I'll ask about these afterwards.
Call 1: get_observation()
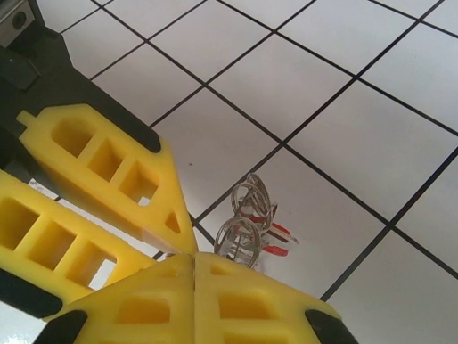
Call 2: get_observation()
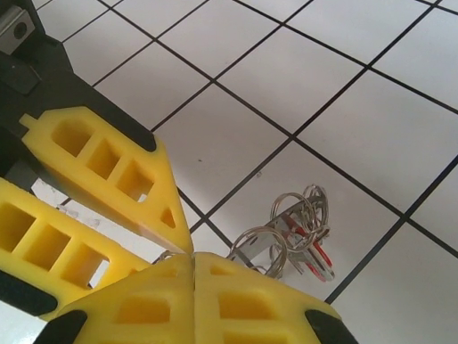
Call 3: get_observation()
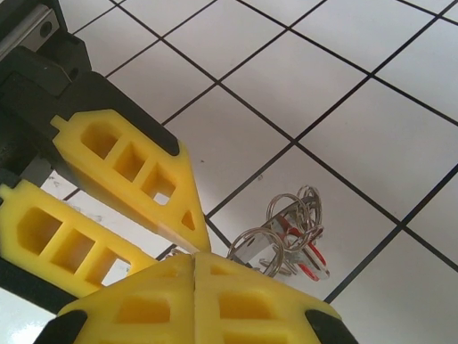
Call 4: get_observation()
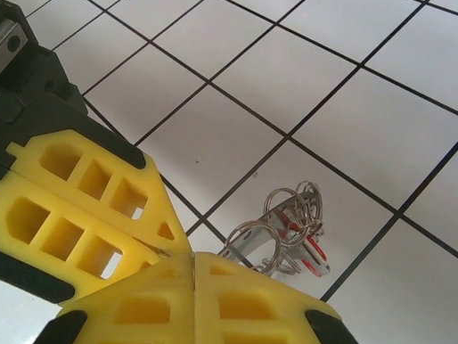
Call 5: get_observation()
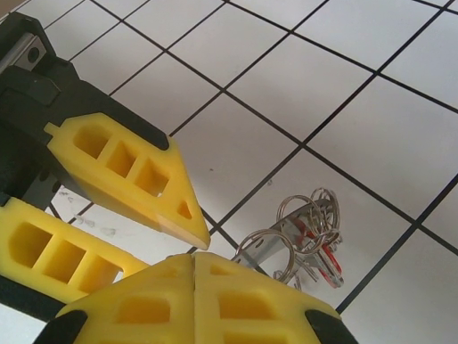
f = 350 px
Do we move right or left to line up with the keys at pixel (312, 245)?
right
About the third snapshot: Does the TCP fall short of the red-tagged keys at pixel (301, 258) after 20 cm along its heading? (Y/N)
N
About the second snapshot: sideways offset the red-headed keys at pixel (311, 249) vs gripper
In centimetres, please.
8.2 cm to the right
